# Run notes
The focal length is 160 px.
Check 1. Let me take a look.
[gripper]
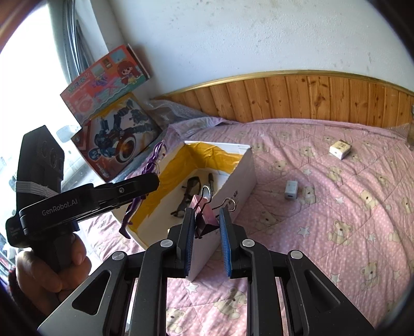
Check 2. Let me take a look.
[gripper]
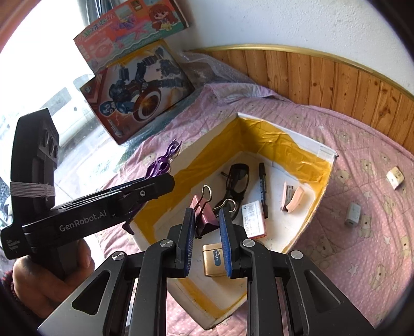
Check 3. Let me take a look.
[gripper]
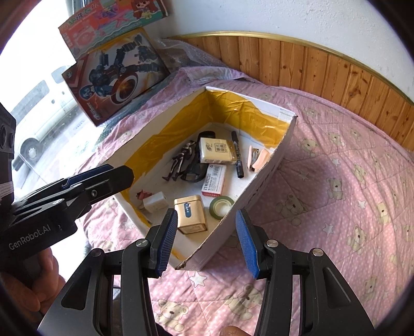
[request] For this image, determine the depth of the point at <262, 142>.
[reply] approx. 35.7 cm
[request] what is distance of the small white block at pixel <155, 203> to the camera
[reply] approx. 29.3 cm
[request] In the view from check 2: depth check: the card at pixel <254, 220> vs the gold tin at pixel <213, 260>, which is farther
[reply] the card
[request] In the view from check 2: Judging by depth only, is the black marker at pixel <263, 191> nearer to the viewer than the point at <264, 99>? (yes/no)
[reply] yes
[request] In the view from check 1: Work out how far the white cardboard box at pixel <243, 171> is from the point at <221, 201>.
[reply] approx. 9.3 cm
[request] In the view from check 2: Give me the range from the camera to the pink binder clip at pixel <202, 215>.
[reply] approx. 12.6 cm
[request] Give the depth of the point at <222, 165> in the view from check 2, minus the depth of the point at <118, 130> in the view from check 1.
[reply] -37.2 cm
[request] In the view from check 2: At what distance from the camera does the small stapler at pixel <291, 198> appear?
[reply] approx. 27.6 cm
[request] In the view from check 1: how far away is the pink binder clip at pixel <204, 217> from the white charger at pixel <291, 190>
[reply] approx. 30.0 cm
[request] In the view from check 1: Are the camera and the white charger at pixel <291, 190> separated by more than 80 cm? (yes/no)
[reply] no
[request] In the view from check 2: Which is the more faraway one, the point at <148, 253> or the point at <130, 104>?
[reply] the point at <130, 104>
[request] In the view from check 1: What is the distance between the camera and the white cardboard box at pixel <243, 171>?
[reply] approx. 33.7 cm
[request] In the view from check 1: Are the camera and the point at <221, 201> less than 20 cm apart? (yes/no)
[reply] no
